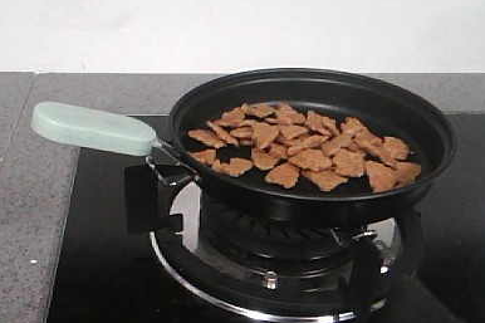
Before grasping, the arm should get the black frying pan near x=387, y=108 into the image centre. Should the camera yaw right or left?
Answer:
Right.
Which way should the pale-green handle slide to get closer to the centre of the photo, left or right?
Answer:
Right.
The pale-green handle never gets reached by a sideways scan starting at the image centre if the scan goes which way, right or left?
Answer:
Right.
